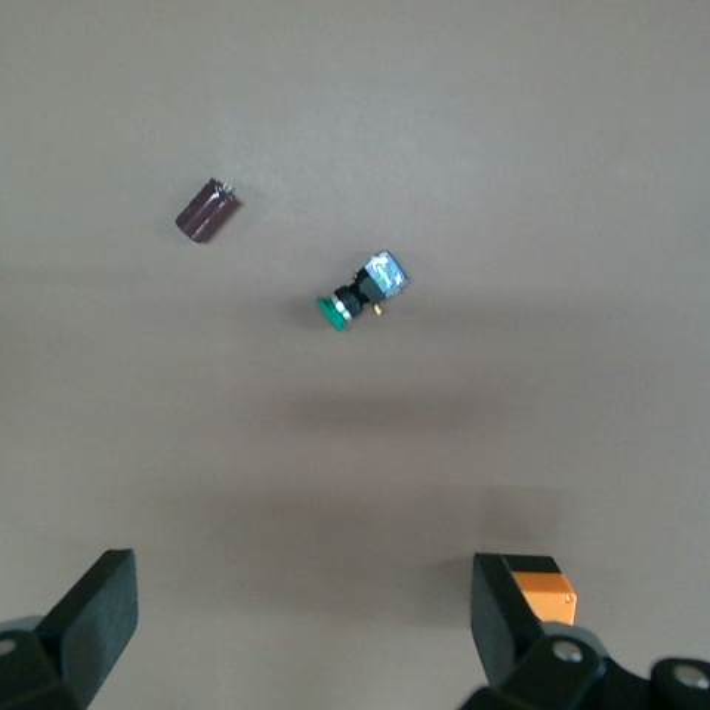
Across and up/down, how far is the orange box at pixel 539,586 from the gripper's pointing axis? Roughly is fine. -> 19 cm right and 20 cm down
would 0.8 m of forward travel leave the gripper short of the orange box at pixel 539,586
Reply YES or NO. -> NO
